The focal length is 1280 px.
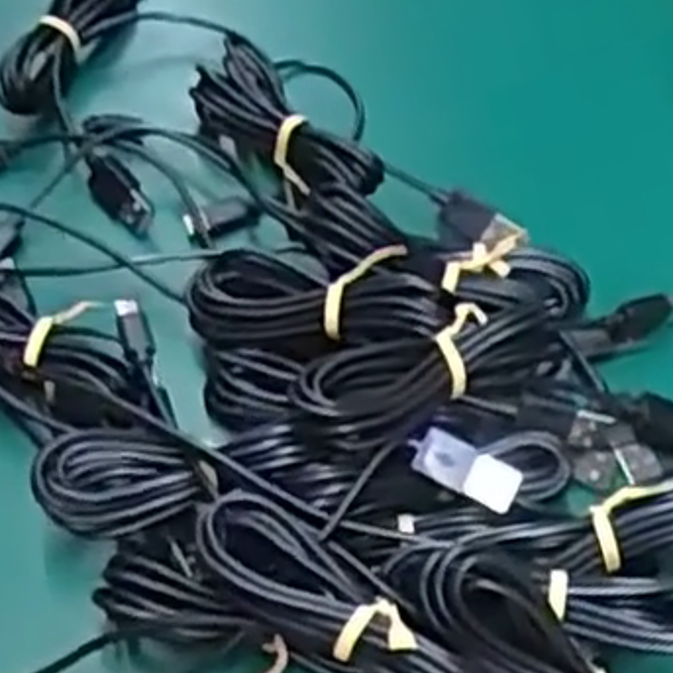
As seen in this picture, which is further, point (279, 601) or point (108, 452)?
point (108, 452)

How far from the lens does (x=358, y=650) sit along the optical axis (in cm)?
33.8

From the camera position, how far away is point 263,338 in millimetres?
425

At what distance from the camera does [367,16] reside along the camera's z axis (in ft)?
1.993

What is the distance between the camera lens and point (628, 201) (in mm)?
611

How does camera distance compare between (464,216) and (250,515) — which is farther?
(464,216)

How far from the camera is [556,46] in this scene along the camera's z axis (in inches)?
23.61

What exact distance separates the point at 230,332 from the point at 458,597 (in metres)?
0.131

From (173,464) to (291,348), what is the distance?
0.059 m

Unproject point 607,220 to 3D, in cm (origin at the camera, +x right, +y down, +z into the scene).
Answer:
(13.2, -5.7, 62.2)

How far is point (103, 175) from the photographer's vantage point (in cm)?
48.0

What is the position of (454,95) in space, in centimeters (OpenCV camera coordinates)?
(5.9, -12.0, 63.3)

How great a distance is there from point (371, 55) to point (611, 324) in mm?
247

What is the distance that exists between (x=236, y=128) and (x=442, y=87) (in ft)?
0.602

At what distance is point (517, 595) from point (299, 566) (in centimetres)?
5.9

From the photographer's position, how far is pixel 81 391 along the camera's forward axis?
1.387 ft

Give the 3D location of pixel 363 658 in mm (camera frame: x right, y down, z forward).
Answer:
(7, 84, 337)

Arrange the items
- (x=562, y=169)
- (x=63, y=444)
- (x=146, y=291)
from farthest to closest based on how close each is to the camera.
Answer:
(x=562, y=169), (x=146, y=291), (x=63, y=444)

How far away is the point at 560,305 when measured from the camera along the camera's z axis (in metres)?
0.444

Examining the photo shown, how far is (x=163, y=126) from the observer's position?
0.497m

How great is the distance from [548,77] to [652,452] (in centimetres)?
24.9

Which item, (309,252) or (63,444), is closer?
(63,444)

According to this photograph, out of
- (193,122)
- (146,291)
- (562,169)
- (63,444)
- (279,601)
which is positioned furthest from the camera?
(562,169)
